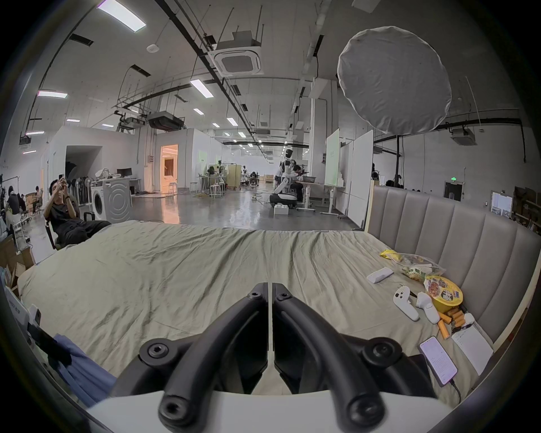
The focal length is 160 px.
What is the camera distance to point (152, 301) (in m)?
0.337

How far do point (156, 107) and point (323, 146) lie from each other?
23.043 ft

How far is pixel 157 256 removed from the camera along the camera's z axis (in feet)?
1.892

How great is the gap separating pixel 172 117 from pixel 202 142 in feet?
6.120

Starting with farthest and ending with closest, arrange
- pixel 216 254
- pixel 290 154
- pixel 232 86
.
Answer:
pixel 232 86, pixel 290 154, pixel 216 254

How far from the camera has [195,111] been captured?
5729 millimetres

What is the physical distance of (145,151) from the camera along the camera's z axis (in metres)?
5.161

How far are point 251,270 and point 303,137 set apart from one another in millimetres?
7129

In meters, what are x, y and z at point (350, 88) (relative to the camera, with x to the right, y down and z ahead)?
(0.548, -0.887, 0.783)

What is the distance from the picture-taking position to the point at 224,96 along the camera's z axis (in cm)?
511.5

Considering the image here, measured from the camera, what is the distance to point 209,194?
546.3 cm

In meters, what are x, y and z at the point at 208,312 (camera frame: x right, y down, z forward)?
(-0.165, 0.253, 0.353)

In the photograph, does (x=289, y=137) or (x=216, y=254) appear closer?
(x=216, y=254)

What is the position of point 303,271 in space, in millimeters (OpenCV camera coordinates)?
(122, 209, 578)

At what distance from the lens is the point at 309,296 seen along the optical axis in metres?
0.444

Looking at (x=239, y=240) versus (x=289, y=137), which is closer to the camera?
(x=239, y=240)

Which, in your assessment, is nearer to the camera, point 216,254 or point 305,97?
point 216,254

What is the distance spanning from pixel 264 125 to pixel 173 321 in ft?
26.467

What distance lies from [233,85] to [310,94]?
3.283 metres

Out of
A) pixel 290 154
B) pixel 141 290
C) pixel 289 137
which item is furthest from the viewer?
pixel 289 137

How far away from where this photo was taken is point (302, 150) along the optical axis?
21.359 feet

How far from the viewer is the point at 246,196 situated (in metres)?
5.717

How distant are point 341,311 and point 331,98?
6812 millimetres
